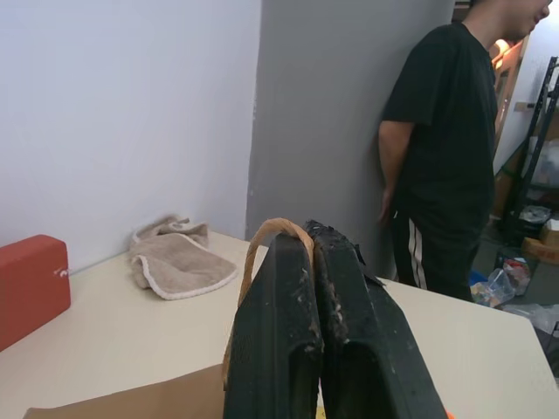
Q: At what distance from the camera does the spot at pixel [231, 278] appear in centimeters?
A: about 65.4 cm
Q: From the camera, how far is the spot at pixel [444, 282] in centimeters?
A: about 95.8 cm
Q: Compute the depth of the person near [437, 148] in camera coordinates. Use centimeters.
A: about 87.8 cm
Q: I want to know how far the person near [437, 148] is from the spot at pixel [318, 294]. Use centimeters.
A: about 91.5 cm
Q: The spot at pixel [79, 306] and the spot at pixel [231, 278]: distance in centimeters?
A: about 25.6 cm
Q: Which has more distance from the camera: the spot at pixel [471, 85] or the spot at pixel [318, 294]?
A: the spot at pixel [471, 85]
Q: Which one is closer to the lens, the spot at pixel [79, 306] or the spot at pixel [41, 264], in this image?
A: the spot at pixel [41, 264]
